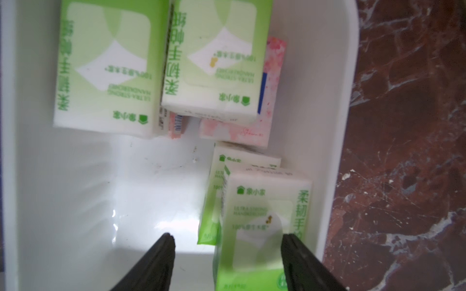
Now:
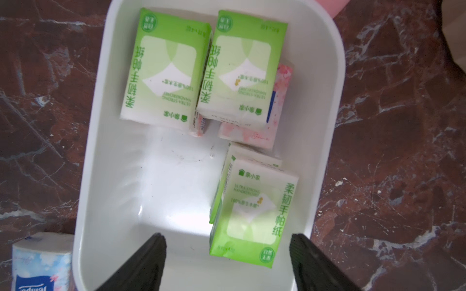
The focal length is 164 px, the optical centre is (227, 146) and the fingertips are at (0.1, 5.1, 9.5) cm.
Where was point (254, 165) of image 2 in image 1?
[255, 176]
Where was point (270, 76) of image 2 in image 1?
[258, 50]
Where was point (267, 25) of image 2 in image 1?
out of view
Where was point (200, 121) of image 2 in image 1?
[173, 119]
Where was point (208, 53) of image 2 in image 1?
[170, 25]
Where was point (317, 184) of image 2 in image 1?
[330, 184]
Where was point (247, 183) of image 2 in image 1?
[250, 202]
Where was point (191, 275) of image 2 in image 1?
out of view
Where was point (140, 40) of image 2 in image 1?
[66, 10]
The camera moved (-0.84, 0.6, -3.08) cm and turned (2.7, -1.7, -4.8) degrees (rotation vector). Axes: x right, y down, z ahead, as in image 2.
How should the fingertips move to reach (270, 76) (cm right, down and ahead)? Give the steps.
Same point in image 1: (258, 50)
Lens distortion: small
Without the rotation = (258, 50) rotated by (-2.7, 1.7, 4.8) degrees = (270, 63)
Disparity in y = 63 − 76 = -13 px
Pixels from centre = 63 − 146 = -83 px
Depth = (focal length × move down − pixels from centre × move ahead) / disparity = (164 × 0.6 − (-83) × (-3.08)) / (-13) = (98.4 − 255.64) / (-13) = -157.24 / (-13) = 12.1 cm
Right of the camera ≈ 3.2 cm
Down from the camera ≈ -4.9 cm
From the fingertips = (right, down, depth) − fingertips = (3.2, -4.9, 12.1) − (0.1, 5.1, 9.5) = (3.1, -10.0, 2.6) cm
Between the fingers? no
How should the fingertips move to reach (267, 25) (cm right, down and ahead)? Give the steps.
Same point in image 1: out of view, so can't triangulate
Depth ≈ 11.7 cm
Right of the camera ≈ 2.8 cm
Down from the camera ≈ -8.1 cm
From the fingertips = (right, down, depth) − fingertips = (2.8, -8.1, 11.7) − (0.1, 5.1, 9.5) = (2.7, -13.2, 2.2) cm
Between the fingers? no
